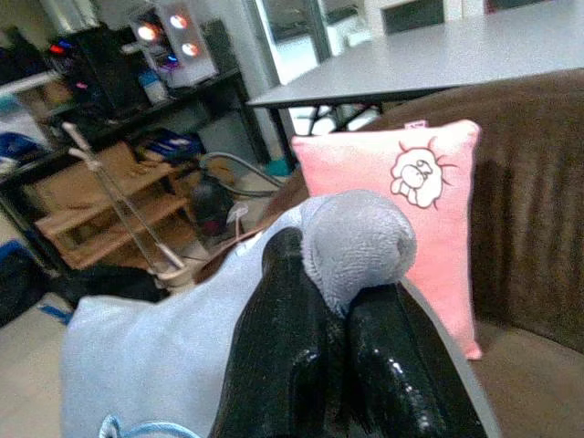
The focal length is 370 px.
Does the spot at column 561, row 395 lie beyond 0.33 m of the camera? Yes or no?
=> Yes.
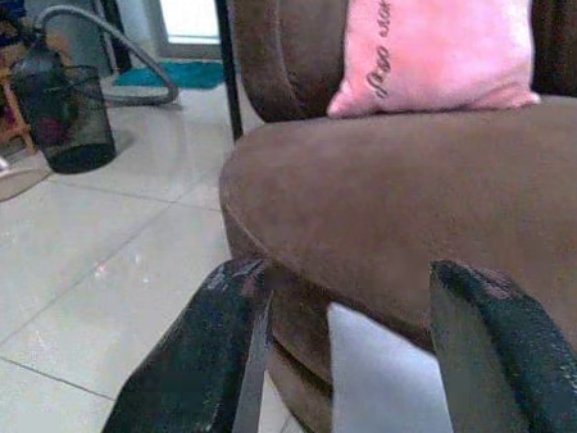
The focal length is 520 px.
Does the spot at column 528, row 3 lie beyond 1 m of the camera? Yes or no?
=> No.
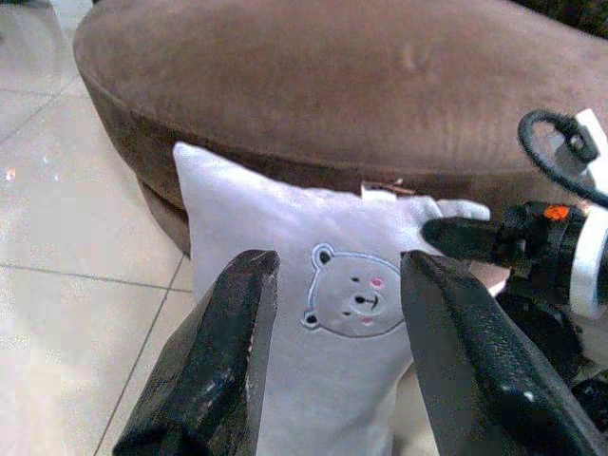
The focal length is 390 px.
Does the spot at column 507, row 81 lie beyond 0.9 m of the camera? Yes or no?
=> No.
